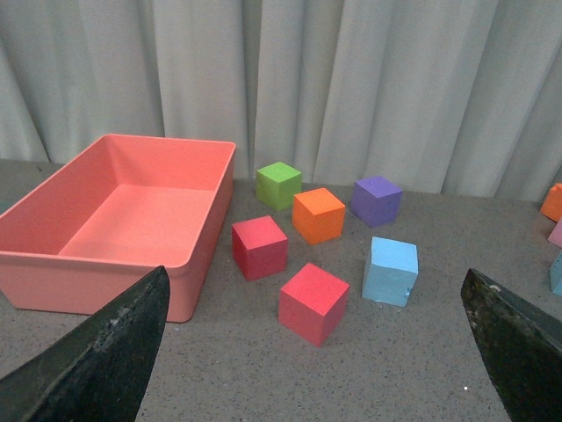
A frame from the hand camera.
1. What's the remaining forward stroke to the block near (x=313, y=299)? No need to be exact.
21 cm.
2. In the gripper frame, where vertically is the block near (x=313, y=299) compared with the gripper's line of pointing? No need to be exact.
Down 21 cm.
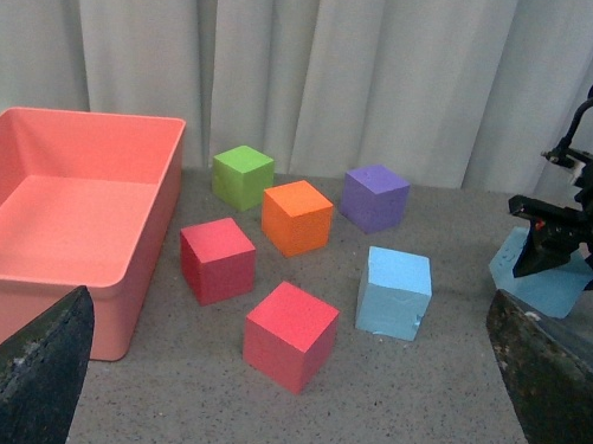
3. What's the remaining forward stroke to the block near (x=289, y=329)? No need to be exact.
22 cm.
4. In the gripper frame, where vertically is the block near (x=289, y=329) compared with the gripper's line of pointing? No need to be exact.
Down 21 cm.
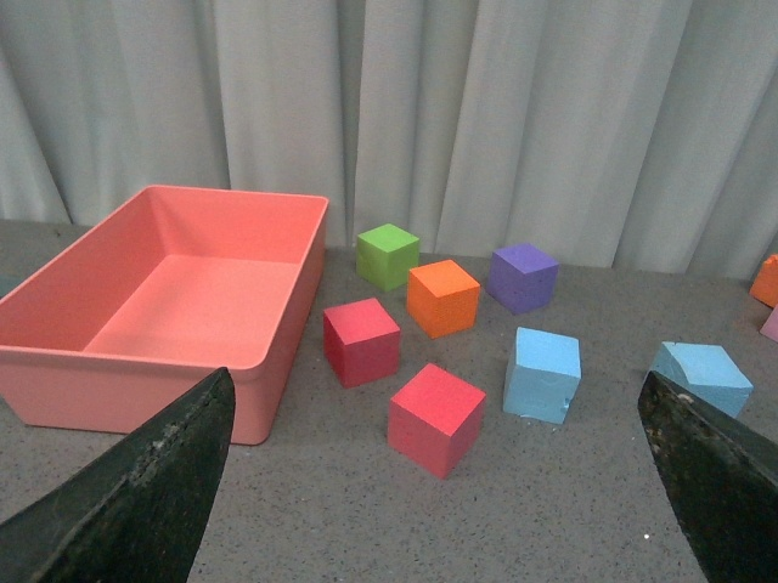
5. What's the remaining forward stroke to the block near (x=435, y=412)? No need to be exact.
22 cm.
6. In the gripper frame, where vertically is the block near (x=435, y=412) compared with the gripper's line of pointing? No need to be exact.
Down 21 cm.
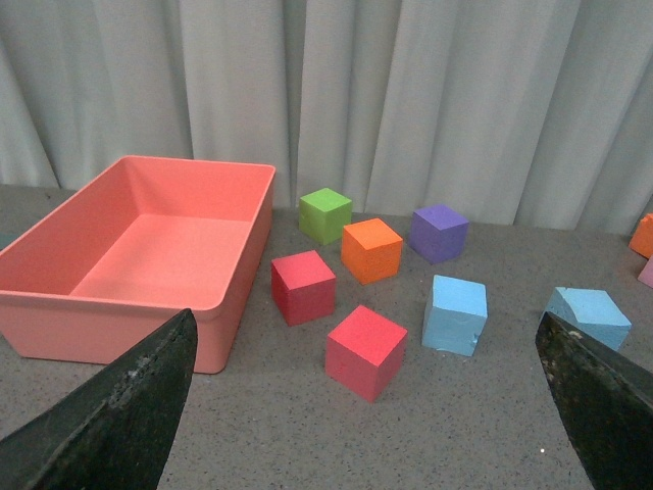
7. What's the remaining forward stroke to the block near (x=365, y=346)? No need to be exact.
22 cm.
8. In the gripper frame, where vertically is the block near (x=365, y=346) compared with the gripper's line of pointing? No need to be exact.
Down 21 cm.
